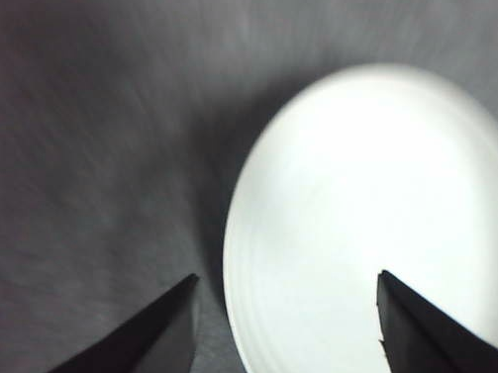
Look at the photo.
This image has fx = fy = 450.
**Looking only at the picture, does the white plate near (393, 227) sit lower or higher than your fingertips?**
higher

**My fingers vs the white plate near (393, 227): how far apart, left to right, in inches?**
right by 2.4in

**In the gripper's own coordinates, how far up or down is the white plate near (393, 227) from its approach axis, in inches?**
down by 2.0in

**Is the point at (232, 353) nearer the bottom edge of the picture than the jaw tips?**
yes

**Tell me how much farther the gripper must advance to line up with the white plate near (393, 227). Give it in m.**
0.134m

